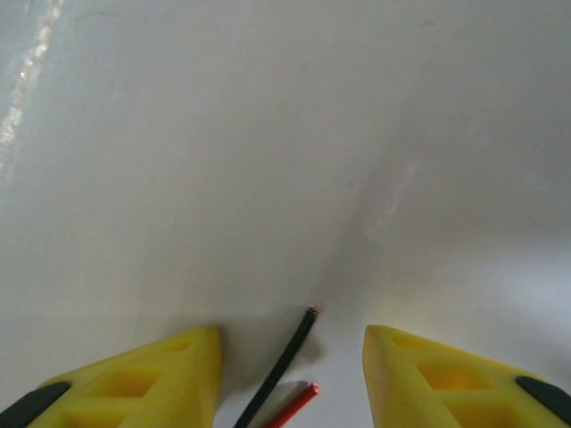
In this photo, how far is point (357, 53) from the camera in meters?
0.083

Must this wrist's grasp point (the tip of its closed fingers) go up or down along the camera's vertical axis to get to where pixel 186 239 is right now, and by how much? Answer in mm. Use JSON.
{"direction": "up", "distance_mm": 28}

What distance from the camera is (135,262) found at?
0.284ft

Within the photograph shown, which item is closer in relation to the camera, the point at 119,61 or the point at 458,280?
the point at 119,61

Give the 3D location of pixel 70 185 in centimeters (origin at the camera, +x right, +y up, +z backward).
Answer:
(-5.1, 0.6, -8.1)

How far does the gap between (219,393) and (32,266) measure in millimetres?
58

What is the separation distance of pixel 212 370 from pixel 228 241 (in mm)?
32

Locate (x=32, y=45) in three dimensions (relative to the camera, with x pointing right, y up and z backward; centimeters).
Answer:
(-5.5, 3.6, -7.5)

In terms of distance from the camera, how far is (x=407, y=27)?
82 mm

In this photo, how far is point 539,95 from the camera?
0.089 metres

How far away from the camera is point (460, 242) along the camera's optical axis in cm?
9.5

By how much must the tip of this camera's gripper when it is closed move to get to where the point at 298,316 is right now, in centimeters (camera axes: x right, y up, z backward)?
(0.2, 0.7, -0.1)

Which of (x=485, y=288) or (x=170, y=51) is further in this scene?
(x=485, y=288)

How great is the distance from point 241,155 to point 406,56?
0.046 m

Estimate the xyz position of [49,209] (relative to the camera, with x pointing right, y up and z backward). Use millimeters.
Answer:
(-56, 1, -82)

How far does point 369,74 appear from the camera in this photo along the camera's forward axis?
3.30 inches

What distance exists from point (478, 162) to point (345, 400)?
0.250ft

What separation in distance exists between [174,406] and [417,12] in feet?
0.322

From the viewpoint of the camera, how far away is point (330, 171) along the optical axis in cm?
8.7

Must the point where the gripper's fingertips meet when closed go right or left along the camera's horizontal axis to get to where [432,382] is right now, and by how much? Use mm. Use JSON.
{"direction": "right", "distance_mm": 29}

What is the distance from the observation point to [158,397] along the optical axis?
0.198 feet

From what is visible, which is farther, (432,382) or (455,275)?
(455,275)

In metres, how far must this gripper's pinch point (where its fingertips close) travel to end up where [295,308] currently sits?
0.009

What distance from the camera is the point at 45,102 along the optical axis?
0.254ft
